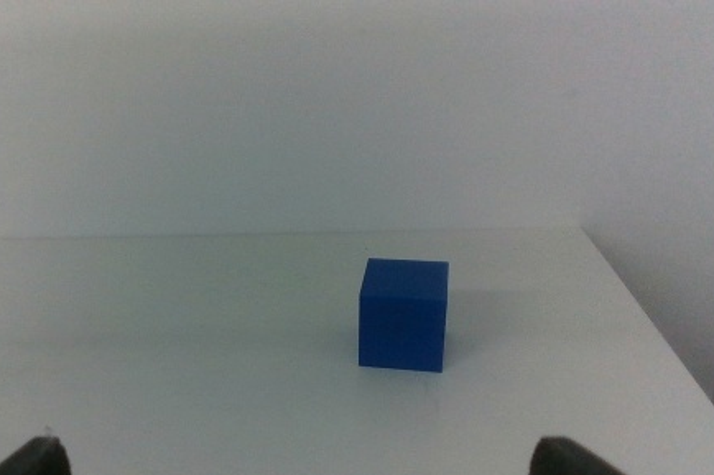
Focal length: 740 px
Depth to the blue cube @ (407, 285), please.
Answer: 44.1 centimetres
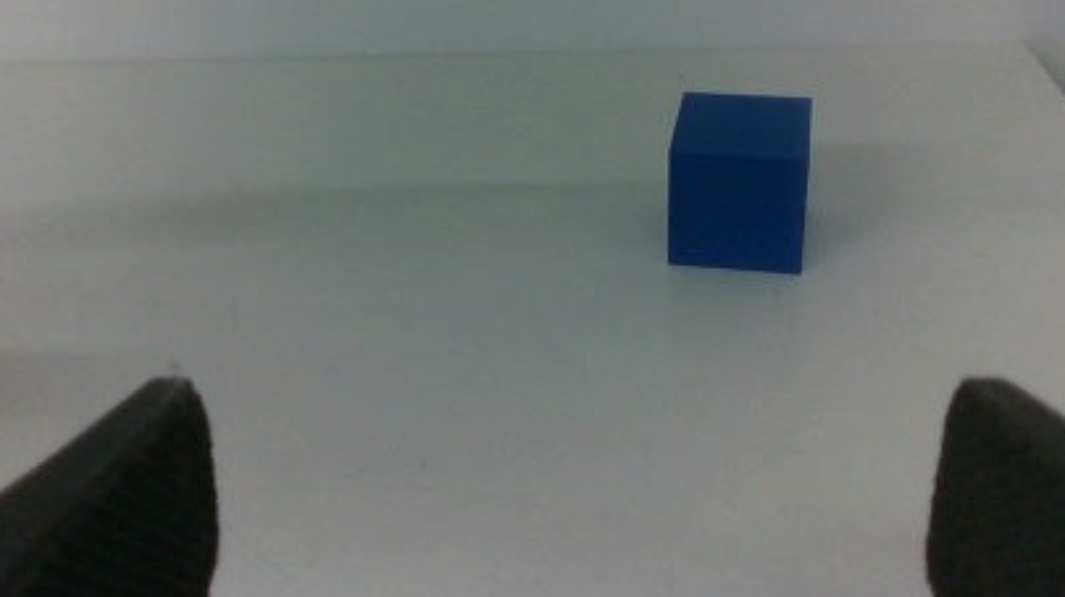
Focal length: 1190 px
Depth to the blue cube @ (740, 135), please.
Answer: 44.1 centimetres
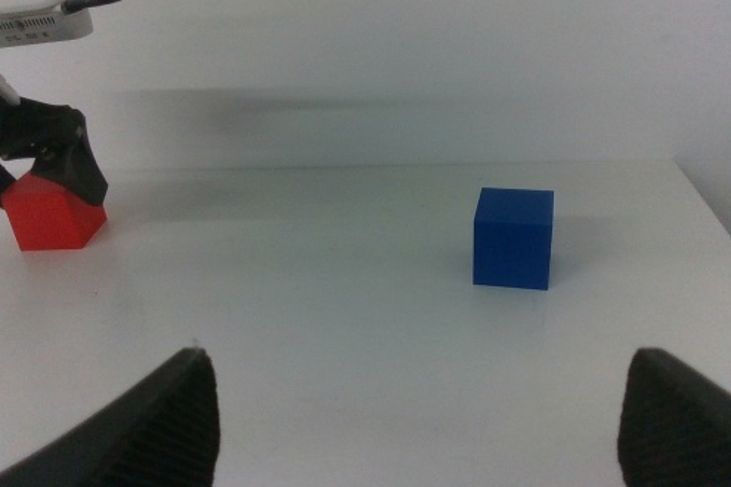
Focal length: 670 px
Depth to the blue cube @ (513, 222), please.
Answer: 42.6 centimetres
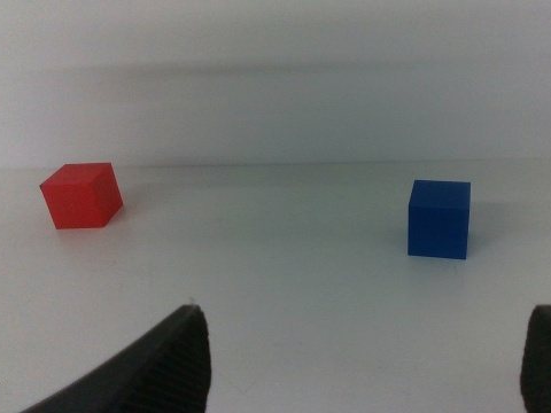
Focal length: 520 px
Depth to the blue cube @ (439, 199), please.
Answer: 44.0 centimetres
